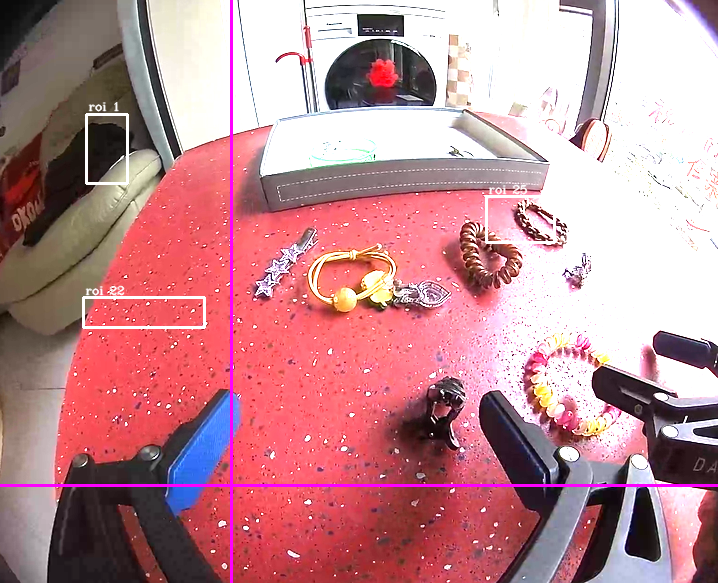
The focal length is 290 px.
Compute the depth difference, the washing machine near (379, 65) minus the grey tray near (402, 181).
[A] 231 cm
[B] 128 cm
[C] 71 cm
[C]
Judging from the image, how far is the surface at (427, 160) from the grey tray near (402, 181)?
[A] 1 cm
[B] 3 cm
[B]
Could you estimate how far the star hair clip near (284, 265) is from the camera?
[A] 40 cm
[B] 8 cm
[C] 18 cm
[C]
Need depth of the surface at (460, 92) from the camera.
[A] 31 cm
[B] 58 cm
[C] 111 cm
[C]
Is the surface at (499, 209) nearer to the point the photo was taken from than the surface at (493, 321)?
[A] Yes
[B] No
[B]
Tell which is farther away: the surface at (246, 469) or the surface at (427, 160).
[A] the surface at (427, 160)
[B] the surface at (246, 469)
[A]
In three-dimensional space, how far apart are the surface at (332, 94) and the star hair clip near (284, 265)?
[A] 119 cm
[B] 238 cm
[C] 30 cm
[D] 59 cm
[A]
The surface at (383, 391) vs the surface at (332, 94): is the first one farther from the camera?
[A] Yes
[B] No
[B]
